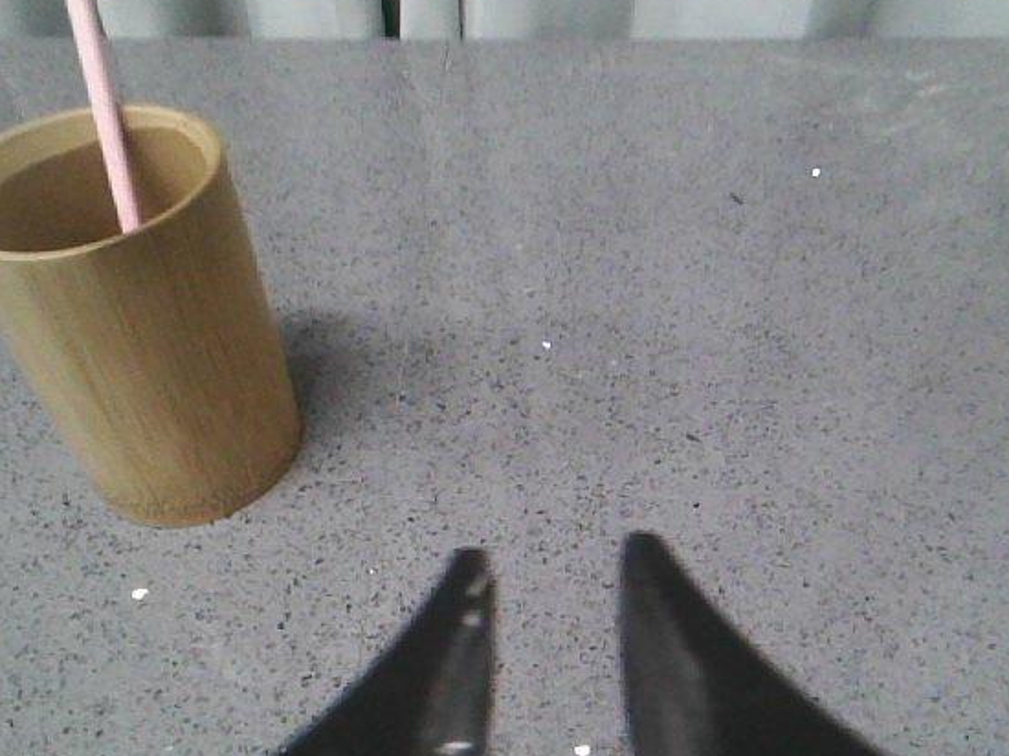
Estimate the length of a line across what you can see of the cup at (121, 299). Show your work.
Actual size ≈ 14.5 cm
Edges: (67, 112), (186, 523)
Size in the image = √((186 - 67)² + (523 - 112)²) = 428 px
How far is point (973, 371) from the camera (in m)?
0.396
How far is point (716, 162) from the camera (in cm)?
51.3
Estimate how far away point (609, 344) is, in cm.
40.6
